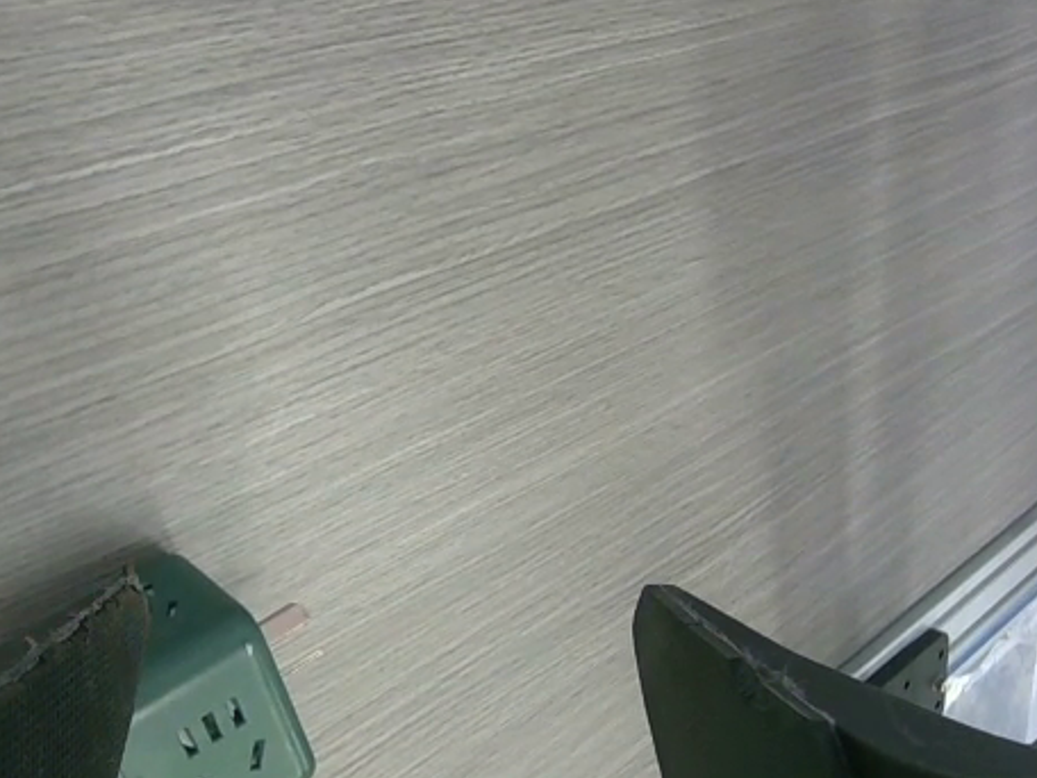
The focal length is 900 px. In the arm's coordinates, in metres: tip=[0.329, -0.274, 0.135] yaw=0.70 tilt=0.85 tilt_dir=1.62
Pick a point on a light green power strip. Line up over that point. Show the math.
Light green power strip: pixel (217, 754)
Spot straight below the gripper: (152, 469)
Gap right in the image ≈ -0.009 m, ignoring height (the point only appears right of the landing spot because of the viewpoint)
Gap up in the image ≈ -0.058 m
Image right, in the arm's axes = (cos(yaw), sin(yaw)) = (cos(0.70), sin(0.70)) = (0.765, 0.644)
Image up, in the arm's axes = (-sin(yaw), cos(yaw)) = (-0.644, 0.765)
Move = gap right × image right + gap up × image up = -0.009 × (0.765, 0.644) + (-0.058) × (-0.644, 0.765) = (0.030, -0.050) m
Goal = tip + move = (0.329, -0.274) + (0.030, -0.050) = (0.359, -0.324) m
Length of the move = √(0.030² + (-0.050)²) = 0.058 m
Lined up before the move (within 0.02 m)? 0.058 ≥ 0.02, so no
